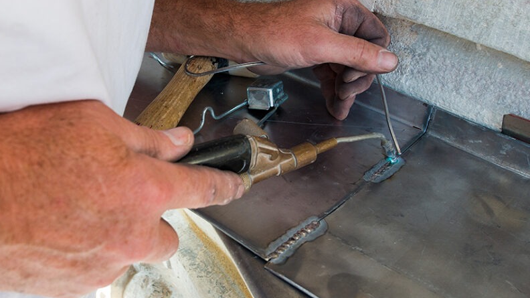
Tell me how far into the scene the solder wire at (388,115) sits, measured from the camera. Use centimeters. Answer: About 83.7 cm.
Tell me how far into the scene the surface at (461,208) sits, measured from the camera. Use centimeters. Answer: About 74.3 cm.
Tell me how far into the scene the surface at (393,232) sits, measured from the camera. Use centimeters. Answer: About 71.7 cm.
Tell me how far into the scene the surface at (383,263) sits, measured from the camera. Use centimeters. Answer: About 68.5 cm.
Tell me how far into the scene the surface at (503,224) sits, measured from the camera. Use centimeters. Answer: About 72.6 cm.
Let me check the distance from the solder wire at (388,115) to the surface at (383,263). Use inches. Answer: About 8.0 in.
